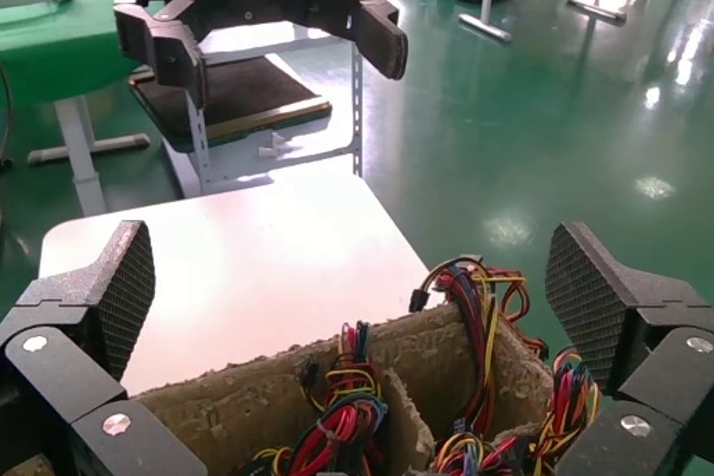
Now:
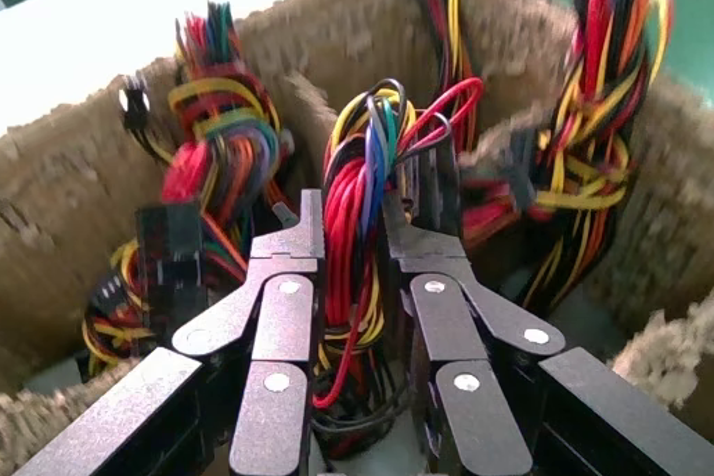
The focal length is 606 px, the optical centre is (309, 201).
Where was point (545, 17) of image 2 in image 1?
[540, 372]
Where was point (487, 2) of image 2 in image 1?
[509, 351]
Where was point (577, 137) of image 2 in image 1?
[549, 451]
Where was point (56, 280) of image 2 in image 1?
[213, 460]
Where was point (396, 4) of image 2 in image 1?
[455, 336]
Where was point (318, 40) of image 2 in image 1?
[408, 348]
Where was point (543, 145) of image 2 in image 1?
[531, 450]
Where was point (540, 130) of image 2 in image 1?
[530, 441]
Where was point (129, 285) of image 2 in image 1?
[275, 474]
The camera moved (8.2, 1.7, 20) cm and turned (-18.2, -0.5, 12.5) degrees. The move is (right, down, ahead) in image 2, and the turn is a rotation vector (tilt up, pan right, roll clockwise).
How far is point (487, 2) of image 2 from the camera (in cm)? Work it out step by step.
In image 1: (509, 351)
Lens distortion: small
Corrected for the turn = (509, 351) rotated by (18.2, 0.5, -12.5) degrees = (518, 111)
Shift in y = 111 − 2 = 109 px
Pixels from centre = 111 − 201 = -90 px
Depth = (focal length × move down − pixels from centre × move ahead) ÷ shift = (606 × 1.7 − (-90) × 20) ÷ 109 = (1030.2 − (-1800)) ÷ 109 = 2830.2 ÷ 109 = 26.0 cm
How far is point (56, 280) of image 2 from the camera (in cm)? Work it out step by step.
In image 1: (213, 460)
Lens distortion: small
Corrected for the turn = (213, 460) rotated by (18.2, 0.5, -12.5) degrees = (260, 267)
Shift in x = 260 − 56 = 204 px
Pixels from centre = 260 − 309 = -49 px
Depth = (focal length × move right − pixels from centre × move ahead) ÷ shift = (606 × 8.2 − (-49) × 20) ÷ 204 = (4969.2 − (-980)) ÷ 204 = 5949.2 ÷ 204 = 29.2 cm
